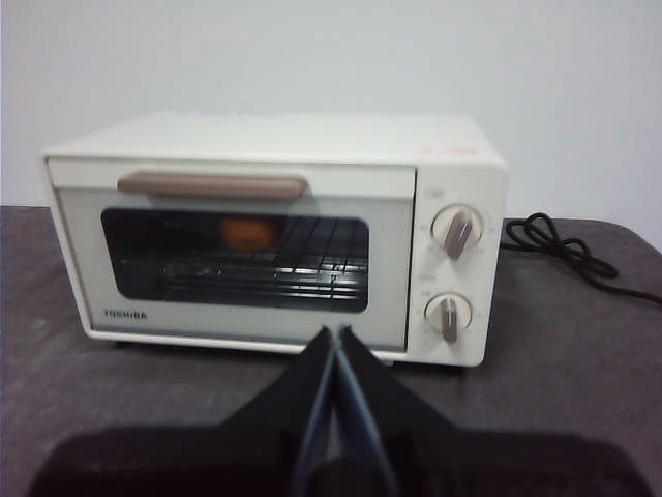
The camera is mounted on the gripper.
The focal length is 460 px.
### How far apart are the point at (568, 368) and the point at (138, 153) in real space, point to point? A rough figure will do. Answer in a sentence.
As the crow flies, the point at (568, 368) to the point at (138, 153) is 42 cm.

### Depth estimate for the point at (568, 368), please. A rough figure will do. Answer in a sentence.
The point at (568, 368) sits 44 cm from the camera.

### If I drew a straight line from the point at (26, 238) to the point at (361, 198), how long would it be? A rough figure will do. Answer in a sentence.
The distance of the point at (26, 238) from the point at (361, 198) is about 60 cm.

### Judging from the image, how far is the point at (411, 49) from the point at (620, 307)? A rough figure will do. Answer in a sentence.
The 3D distance between the point at (411, 49) and the point at (620, 307) comes to 44 cm.

### What's the camera depth reading for the point at (138, 153)? A rough figure will do. Answer in a sentence.
The distance between the lens and the point at (138, 153) is 35 cm.

